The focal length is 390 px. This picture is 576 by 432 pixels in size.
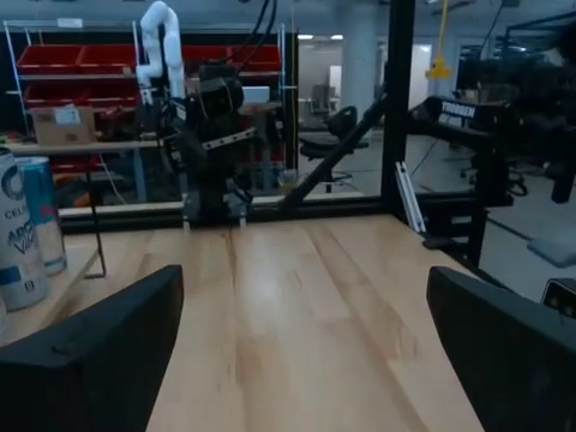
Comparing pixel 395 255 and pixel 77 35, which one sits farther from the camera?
pixel 77 35

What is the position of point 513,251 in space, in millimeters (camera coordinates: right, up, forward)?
(1549, -244, 2690)

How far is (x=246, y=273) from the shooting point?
55.8cm

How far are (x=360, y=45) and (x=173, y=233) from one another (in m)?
4.52

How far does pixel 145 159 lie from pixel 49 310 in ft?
10.64

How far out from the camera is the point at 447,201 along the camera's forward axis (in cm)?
83.2

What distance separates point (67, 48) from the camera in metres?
3.80

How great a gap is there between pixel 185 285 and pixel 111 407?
1.577ft

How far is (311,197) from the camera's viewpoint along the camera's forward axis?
2.844 feet

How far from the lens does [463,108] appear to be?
2.881 feet

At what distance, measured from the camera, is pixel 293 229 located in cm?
73.0

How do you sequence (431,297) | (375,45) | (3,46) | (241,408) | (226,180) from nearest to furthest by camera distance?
(431,297) < (241,408) < (226,180) < (3,46) < (375,45)

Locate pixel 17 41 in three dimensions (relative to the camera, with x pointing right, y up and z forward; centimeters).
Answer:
(-276.8, 178.7, 389.3)

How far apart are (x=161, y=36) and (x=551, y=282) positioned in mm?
2687

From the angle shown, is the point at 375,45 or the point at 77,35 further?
the point at 375,45

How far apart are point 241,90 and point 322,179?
0.27 metres

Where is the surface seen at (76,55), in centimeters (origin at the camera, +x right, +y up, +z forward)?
(-211.6, 160.1, 382.1)

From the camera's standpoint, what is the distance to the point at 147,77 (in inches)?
103.57

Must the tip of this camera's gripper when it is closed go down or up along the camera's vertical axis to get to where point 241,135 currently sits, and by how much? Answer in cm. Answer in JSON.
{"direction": "up", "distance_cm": 14.0}

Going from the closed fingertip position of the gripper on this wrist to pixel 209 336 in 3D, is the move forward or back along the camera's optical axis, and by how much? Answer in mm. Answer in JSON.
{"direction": "forward", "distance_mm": 306}

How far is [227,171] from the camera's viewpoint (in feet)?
2.41

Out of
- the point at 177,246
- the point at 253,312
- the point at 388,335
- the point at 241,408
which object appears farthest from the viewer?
the point at 177,246

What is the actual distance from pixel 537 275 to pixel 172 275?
2.75 meters

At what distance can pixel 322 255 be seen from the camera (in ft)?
2.03

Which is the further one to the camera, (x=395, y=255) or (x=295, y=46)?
(x=295, y=46)

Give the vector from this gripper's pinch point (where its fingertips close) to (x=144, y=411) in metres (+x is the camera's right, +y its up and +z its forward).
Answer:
(-0.037, -0.019, -0.032)

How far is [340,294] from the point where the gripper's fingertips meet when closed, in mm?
404
